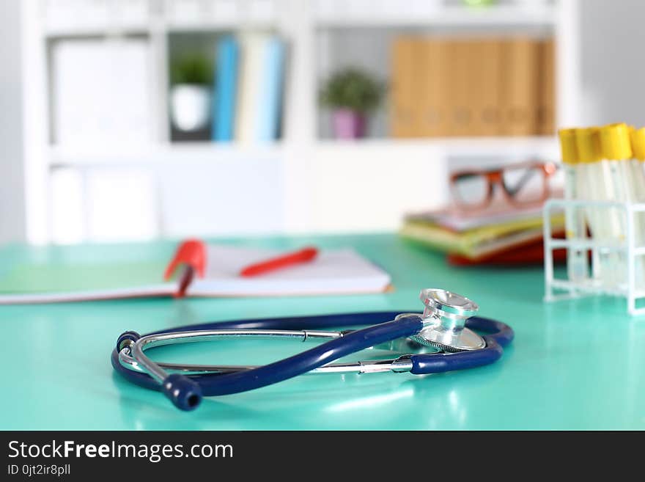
the notebook page near (287,277) len	0.21 m
depth order the notebook page near (287,277) vs the test tube near (616,191) - farther	The notebook page
length of the test tube near (616,191)	0.15 m
